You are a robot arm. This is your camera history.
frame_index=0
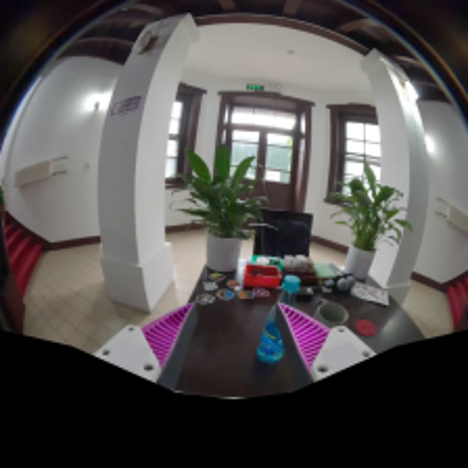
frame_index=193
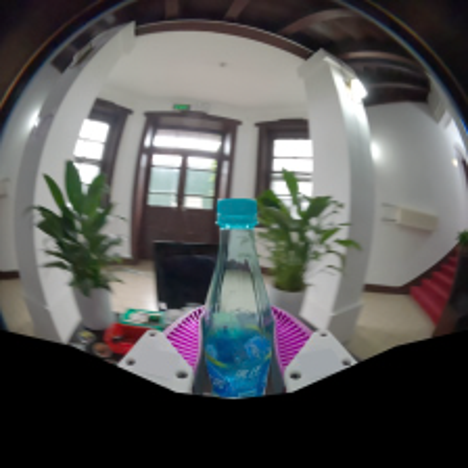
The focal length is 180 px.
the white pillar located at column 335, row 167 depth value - 43.4 inches
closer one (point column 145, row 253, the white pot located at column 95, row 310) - The white pot located at column 95, row 310
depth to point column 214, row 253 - 43.8 inches
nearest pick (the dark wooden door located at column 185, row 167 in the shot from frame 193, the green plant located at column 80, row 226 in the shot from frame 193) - The green plant
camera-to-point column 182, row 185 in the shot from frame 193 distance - 136.6 inches
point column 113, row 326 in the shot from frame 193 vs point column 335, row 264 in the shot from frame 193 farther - Point column 335, row 264 in the shot from frame 193
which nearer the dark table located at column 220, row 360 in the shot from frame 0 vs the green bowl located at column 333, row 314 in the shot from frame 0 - The dark table
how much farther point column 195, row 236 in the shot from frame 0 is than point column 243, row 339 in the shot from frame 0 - 116.5 inches
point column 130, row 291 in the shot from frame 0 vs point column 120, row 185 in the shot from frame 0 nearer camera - Point column 120, row 185 in the shot from frame 0
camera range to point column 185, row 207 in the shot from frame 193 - 138.8 inches
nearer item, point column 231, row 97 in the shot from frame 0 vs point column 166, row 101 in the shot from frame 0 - Point column 166, row 101 in the shot from frame 0
